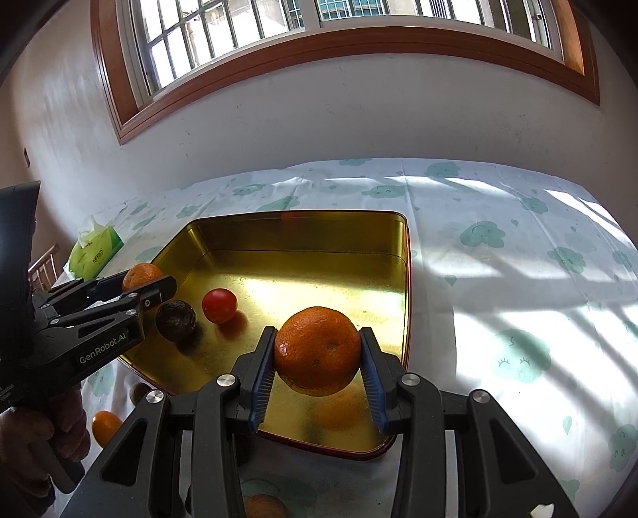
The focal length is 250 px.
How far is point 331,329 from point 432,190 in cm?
29.1

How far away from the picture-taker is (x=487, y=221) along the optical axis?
0.237 metres

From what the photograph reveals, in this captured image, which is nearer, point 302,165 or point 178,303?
point 178,303

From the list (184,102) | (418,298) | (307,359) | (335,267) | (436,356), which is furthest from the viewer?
(184,102)

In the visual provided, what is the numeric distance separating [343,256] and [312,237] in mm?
36

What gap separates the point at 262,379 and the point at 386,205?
10.49 inches

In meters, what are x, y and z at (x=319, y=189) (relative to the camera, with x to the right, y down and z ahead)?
(0.003, -0.122, 0.355)

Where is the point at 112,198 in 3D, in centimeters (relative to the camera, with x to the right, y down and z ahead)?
(-98.6, -35.2, 83.5)

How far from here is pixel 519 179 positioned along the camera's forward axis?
0.979 ft

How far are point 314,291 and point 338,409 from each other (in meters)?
0.105

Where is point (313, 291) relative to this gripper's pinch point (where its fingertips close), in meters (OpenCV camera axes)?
(-0.005, -0.019, 0.083)

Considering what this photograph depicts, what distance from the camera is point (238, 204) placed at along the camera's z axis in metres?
0.378

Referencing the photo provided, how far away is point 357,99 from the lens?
435 millimetres

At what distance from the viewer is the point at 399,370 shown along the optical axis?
3.32 inches

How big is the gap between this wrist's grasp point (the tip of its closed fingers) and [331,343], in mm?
32

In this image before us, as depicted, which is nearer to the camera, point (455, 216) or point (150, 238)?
point (455, 216)

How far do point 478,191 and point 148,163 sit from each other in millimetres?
960

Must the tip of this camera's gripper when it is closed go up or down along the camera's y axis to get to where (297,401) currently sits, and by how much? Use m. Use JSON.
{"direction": "down", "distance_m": 0.048}

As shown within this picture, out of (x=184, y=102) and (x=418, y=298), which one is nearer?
(x=418, y=298)

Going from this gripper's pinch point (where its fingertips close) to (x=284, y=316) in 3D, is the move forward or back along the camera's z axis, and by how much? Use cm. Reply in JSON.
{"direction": "forward", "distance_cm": 6.8}

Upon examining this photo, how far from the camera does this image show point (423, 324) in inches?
6.54

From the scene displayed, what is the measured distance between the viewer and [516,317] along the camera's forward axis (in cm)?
14.6

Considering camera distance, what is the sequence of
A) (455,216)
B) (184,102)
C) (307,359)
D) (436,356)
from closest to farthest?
(307,359) → (436,356) → (455,216) → (184,102)

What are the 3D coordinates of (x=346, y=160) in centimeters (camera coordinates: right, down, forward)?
(5.4, -20.3, 41.7)

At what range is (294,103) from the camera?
47.0cm

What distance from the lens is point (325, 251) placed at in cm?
24.3

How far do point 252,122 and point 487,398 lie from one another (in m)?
0.661
